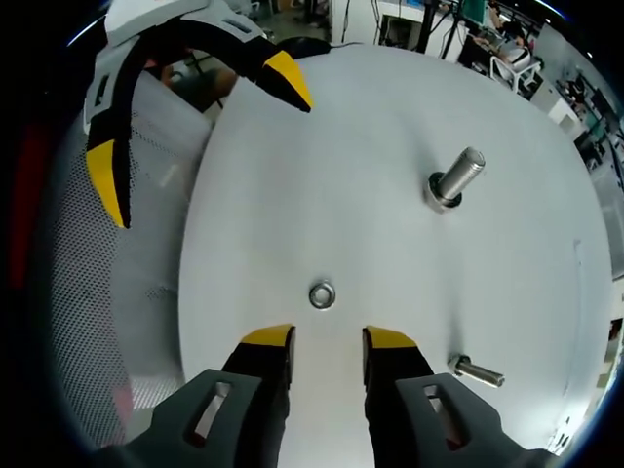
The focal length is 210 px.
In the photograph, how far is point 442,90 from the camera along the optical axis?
0.731 ft

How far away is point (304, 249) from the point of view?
0.158 m

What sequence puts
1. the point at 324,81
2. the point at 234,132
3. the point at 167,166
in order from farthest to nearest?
the point at 324,81 > the point at 234,132 > the point at 167,166

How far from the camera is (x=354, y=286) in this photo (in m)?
0.148

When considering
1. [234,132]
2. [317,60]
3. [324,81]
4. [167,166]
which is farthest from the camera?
[317,60]

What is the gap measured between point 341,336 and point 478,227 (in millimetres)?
160

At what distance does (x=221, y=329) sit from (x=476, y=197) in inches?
10.50

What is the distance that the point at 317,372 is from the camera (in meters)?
0.130

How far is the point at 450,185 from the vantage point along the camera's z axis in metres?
0.132

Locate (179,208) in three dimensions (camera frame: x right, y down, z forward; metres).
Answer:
(-0.146, -0.031, 0.179)

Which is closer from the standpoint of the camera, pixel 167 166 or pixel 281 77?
pixel 281 77

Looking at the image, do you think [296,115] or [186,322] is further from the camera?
[296,115]

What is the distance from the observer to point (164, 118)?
151mm

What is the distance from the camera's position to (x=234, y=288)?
0.151m

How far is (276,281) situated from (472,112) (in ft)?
1.163

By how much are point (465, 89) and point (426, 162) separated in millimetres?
257

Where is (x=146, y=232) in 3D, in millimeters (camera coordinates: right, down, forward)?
(-167, -5, 148)

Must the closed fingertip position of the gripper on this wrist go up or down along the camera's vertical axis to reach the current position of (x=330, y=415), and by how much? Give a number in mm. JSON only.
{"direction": "down", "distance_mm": 77}

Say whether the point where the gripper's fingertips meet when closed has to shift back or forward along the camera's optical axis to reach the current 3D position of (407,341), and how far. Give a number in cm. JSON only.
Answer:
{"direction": "back", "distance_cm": 4.7}

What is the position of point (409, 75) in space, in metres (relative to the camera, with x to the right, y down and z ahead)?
(0.142, -0.260, 0.232)

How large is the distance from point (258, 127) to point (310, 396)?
0.857 feet

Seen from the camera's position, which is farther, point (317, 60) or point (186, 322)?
point (317, 60)

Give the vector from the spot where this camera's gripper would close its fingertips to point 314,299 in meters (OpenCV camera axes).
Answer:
(-0.008, -0.017, 0.020)

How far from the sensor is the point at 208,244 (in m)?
0.162

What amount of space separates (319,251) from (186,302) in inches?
4.94

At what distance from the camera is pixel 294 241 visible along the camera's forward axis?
0.160 m

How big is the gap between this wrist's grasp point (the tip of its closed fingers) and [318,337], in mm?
17
